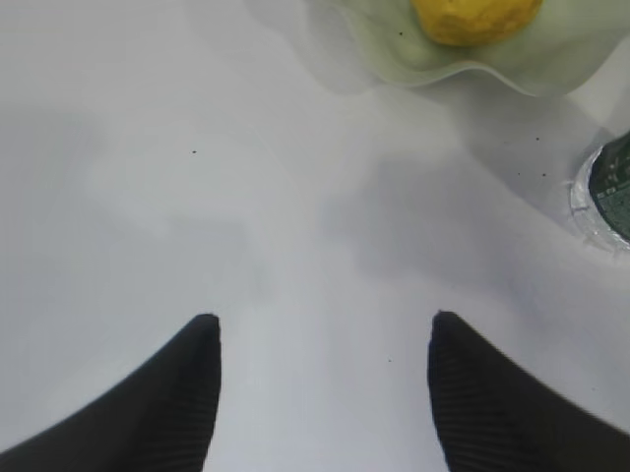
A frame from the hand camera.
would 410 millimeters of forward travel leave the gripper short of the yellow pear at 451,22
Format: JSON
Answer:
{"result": false}
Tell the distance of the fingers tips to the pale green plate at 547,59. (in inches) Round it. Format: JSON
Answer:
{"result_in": 9}
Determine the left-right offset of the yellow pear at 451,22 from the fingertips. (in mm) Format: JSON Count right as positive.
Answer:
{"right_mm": 66}
